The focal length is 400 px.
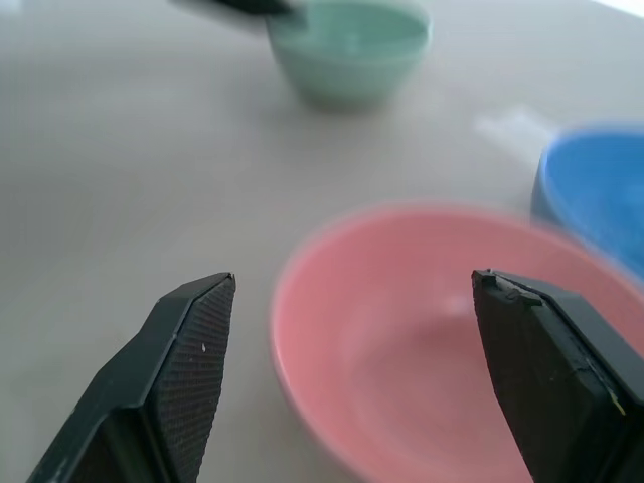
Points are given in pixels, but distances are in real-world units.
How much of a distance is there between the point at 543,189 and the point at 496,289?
148 mm

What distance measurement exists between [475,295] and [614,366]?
0.043 metres

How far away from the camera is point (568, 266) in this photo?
0.172m

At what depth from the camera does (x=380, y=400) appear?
0.170 meters

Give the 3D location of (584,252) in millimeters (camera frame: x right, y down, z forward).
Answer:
(116, 5, 170)

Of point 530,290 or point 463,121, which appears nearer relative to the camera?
point 530,290

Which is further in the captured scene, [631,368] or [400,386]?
[400,386]

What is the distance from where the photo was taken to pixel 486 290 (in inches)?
3.66

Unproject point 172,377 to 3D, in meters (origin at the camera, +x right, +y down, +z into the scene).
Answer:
(-0.023, 0.022, 0.063)

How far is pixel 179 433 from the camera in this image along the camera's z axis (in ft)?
0.212

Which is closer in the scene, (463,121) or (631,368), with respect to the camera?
(631,368)

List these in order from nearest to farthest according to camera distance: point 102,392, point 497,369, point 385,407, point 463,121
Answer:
point 102,392 → point 497,369 → point 385,407 → point 463,121

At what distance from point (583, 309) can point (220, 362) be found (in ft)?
0.240

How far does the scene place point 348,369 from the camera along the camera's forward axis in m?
0.174

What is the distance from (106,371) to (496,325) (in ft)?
0.253

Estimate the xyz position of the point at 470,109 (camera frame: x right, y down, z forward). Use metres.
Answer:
(0.139, -0.120, 0.357)

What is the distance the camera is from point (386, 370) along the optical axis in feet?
0.596

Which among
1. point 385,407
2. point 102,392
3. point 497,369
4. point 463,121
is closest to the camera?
point 102,392

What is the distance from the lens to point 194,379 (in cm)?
7.1

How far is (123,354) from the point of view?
0.210 ft

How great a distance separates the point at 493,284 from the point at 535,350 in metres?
0.025

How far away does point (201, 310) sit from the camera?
7.8 centimetres
